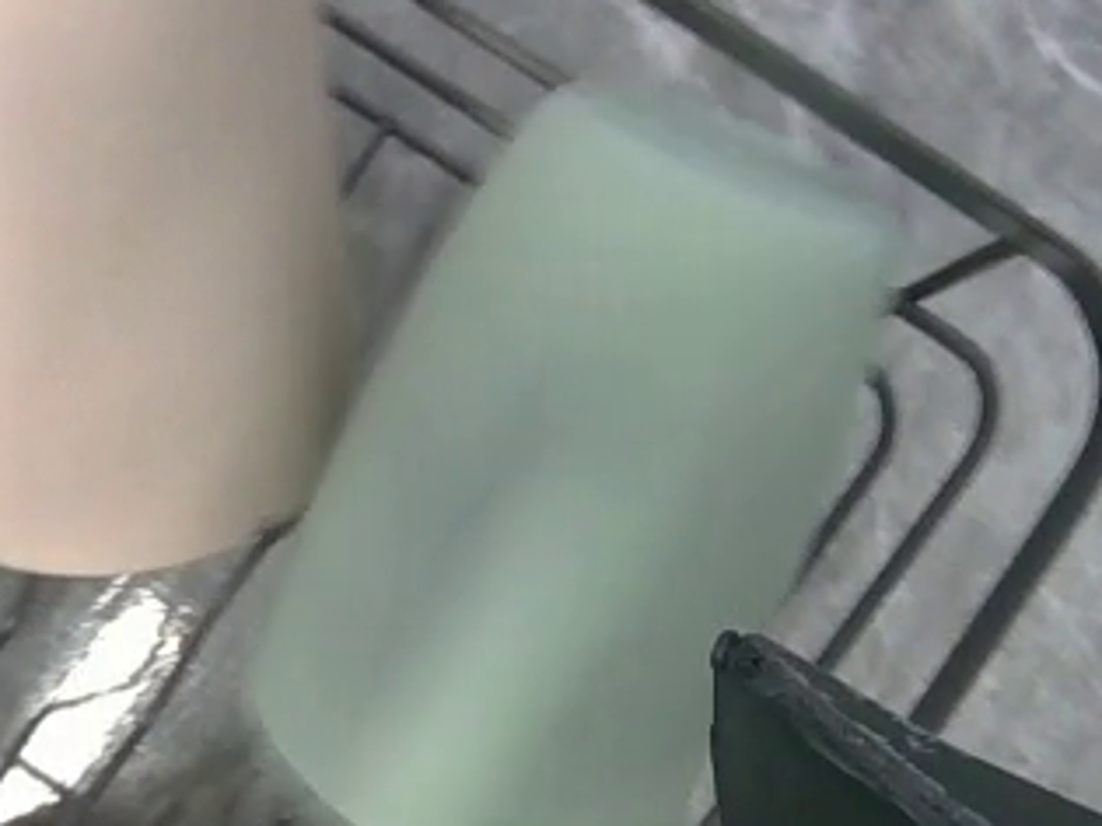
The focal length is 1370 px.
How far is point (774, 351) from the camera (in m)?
0.176
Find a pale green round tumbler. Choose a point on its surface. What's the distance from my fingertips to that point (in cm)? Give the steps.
Where the fingertips would meet: at (315, 655), depth ≈ 14.9 cm
Pale green round tumbler: at (589, 463), depth ≈ 18.0 cm
Ahead = object depth - fingertip depth = 18.0 - 14.9 = 3.1 cm
Right of the fingertips ≈ 3.5 cm
Down from the fingertips ≈ -2.1 cm
Straight-line distance = √(ahead² + right² + down²) = √(3.1² + 3.5² + (-2.1)²) = 5.1 cm
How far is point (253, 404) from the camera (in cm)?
20.5
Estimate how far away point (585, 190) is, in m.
0.175
